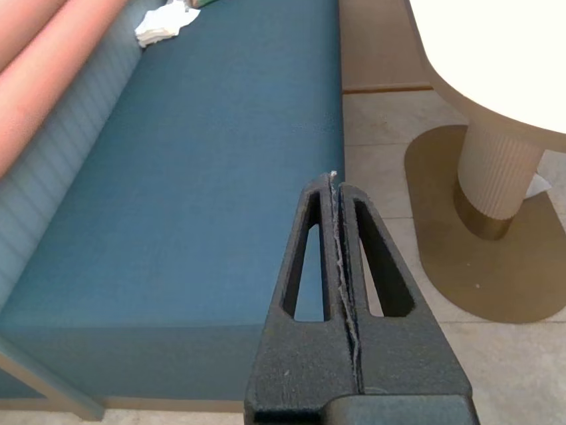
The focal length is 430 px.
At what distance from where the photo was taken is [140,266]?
630 mm

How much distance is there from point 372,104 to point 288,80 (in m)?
0.81

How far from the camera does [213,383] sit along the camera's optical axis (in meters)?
0.75

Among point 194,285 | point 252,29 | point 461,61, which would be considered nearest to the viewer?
point 461,61

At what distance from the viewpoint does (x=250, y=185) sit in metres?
0.71

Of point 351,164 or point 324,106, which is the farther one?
point 351,164

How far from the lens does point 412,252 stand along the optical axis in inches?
46.76

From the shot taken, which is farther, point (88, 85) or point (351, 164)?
point (351, 164)

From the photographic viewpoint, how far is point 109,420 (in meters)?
0.96

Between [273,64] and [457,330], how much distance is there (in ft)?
2.48

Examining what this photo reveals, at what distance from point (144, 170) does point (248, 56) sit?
1.328ft

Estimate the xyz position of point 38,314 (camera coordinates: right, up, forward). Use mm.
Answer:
(-332, -139, 597)

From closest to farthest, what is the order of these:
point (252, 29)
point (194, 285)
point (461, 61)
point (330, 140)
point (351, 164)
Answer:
1. point (461, 61)
2. point (194, 285)
3. point (330, 140)
4. point (252, 29)
5. point (351, 164)

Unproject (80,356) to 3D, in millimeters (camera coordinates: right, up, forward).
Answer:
(-305, -217, 662)

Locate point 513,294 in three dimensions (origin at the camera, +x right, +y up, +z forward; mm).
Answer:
(576, -205, 1072)

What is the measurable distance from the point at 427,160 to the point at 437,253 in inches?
14.65

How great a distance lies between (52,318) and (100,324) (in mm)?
73

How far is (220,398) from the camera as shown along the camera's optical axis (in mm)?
826

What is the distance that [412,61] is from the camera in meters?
1.60

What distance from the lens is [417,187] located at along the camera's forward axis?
4.396 feet

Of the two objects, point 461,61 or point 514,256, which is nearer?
point 461,61

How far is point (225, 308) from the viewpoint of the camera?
1.841ft

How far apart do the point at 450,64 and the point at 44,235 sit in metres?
0.64
